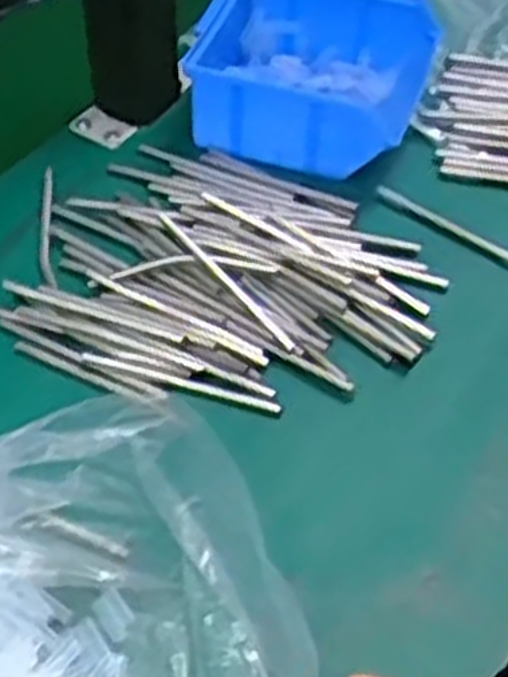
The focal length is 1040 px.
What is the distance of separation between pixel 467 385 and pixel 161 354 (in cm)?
15.9

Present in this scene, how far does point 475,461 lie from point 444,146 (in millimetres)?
227

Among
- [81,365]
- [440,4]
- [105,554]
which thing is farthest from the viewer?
[440,4]

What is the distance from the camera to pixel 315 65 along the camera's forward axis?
705 mm

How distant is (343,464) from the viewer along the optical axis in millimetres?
517

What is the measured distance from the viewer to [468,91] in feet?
2.26

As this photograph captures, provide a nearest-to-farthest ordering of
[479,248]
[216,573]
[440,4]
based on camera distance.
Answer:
[216,573], [479,248], [440,4]

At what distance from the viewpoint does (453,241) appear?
0.61 metres

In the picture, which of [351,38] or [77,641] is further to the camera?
[351,38]

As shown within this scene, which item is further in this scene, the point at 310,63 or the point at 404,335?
the point at 310,63

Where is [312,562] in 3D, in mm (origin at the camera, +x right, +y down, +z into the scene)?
(27, 104, 489)

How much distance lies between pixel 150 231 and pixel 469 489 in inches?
8.95

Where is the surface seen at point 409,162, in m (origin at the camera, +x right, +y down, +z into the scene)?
(0.095, -0.109, 0.650)

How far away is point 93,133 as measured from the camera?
67.0 centimetres

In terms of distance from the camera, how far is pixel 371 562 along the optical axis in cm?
49.2

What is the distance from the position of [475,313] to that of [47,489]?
0.27 meters

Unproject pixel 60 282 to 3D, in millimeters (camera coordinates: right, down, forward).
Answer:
(-109, -32, 579)

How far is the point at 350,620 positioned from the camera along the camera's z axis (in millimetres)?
479

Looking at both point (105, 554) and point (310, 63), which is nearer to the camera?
point (105, 554)

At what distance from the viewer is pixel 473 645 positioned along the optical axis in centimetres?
47.6

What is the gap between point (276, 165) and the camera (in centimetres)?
64.6

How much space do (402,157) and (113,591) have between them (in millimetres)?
333

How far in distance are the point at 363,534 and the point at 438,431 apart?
0.07 m
